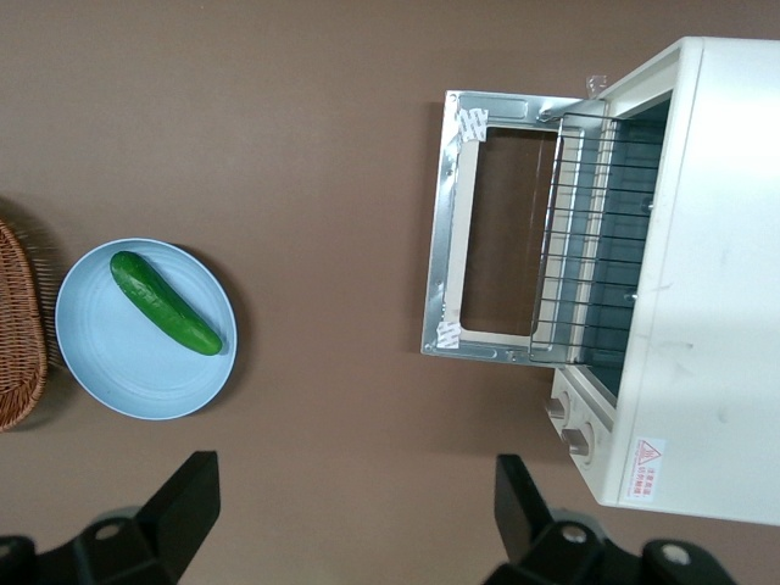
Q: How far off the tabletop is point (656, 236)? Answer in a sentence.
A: It's 212 millimeters up.
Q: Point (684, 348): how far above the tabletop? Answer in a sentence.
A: Its height is 213 millimeters.
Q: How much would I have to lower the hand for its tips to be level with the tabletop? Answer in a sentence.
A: The drop is 414 millimeters.
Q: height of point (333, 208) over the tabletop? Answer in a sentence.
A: Its height is 0 millimeters.
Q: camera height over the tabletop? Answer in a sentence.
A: It's 556 millimeters up.
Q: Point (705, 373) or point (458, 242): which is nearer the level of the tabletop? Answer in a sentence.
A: Point (458, 242) is lower.
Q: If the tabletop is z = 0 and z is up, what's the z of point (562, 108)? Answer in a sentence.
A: It's 54 millimeters up.
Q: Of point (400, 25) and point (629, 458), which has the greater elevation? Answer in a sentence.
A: It's point (629, 458).
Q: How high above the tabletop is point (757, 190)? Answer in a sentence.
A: It's 213 millimeters up.
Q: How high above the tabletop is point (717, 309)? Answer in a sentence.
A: Its height is 213 millimeters.
